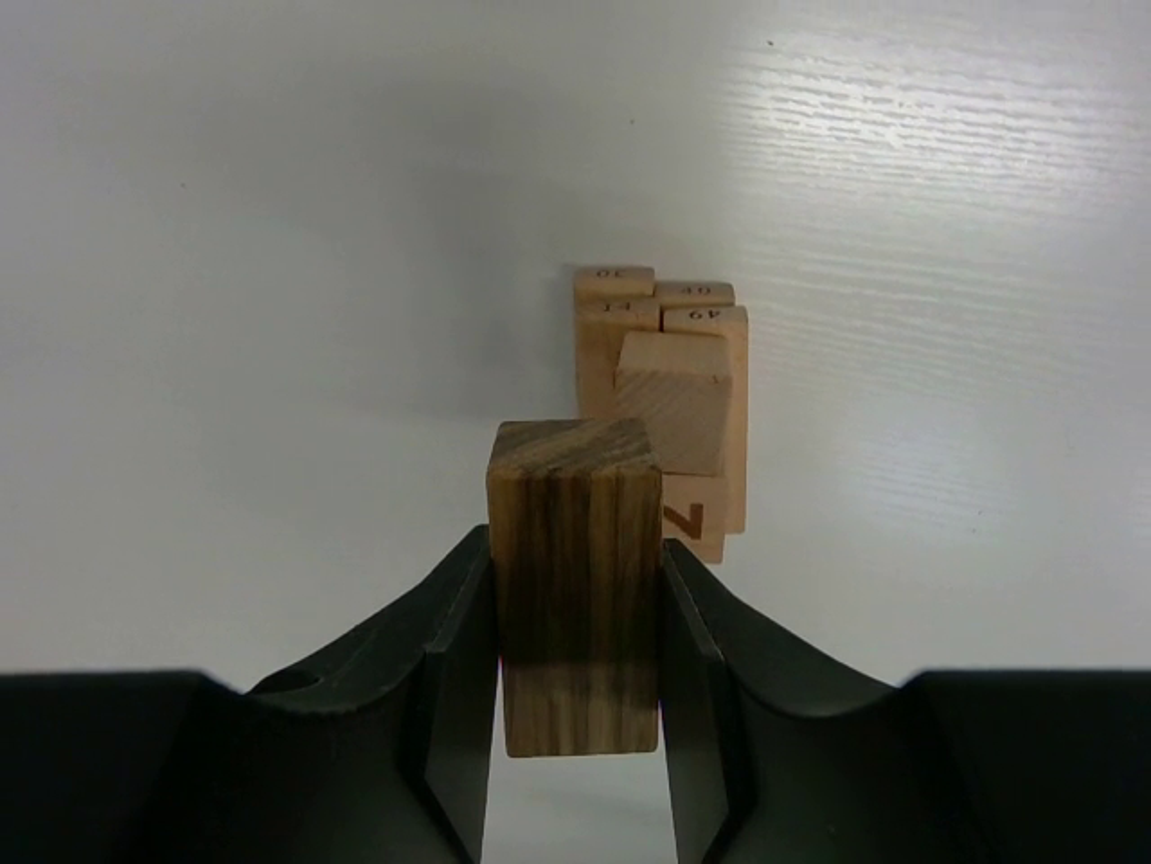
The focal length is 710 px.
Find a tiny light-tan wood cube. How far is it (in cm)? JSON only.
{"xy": [673, 377], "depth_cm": 18.6}
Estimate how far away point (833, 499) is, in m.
0.26
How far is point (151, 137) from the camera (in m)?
0.23
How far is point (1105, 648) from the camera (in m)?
0.28
